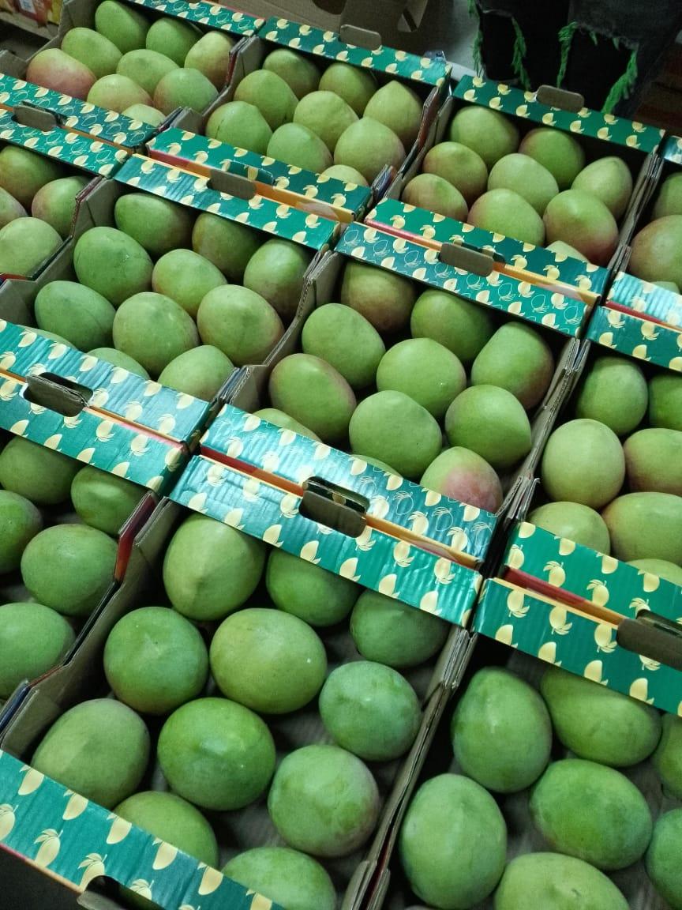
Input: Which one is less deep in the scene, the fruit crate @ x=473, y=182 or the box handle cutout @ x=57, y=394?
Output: the box handle cutout
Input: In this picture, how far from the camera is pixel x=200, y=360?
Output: 1033 millimeters
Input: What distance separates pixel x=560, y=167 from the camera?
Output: 1273 millimeters
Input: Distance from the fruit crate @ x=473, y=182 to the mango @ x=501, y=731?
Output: 722 millimeters
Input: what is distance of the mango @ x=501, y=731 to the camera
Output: 841 millimeters
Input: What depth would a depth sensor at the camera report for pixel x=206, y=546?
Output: 900 millimeters
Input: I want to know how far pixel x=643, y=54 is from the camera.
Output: 1326 millimeters
